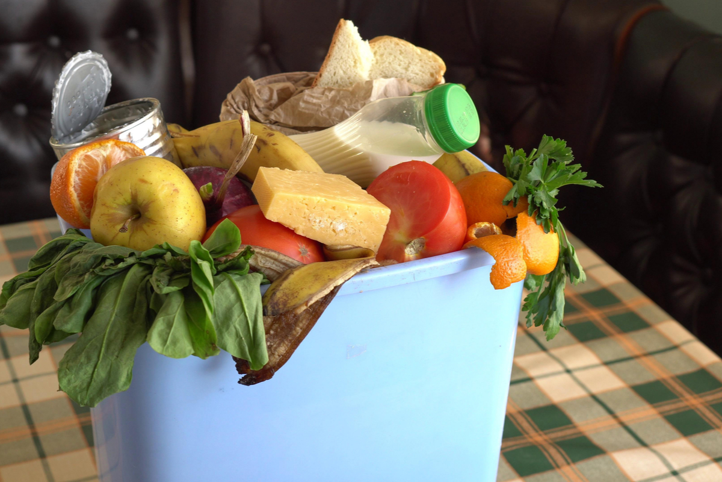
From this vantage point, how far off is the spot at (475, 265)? 0.568 m from the camera.
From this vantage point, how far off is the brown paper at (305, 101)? 0.757 m from the camera.
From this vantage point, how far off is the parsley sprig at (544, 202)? 0.600 m from the camera.
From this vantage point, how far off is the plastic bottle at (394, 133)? 0.685 m from the camera.
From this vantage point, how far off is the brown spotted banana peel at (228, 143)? 0.666 m from the camera.
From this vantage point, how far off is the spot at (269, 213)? 0.557 m from the camera.
